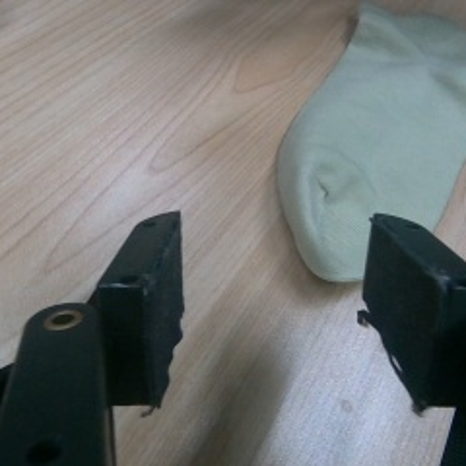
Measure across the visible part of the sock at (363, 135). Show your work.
Actual size ≈ 7.1 cm
Opposite edges: (309, 100), (449, 191)
Apparent size = √((449 - 309)² + (191 - 100)²) = 167 px
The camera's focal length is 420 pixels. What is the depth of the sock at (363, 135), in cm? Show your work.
Distance from the camera = focal length × actual size / apparent size = 420 × 7.1 / 167 = 17.9 cm
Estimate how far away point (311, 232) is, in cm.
13.5
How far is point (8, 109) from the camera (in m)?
0.154
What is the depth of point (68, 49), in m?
0.177
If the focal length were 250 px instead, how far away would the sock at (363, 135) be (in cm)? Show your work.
Distance from the camera = focal length × actual size / apparent size = 250 × 7.1 / 167 = 10.6 cm
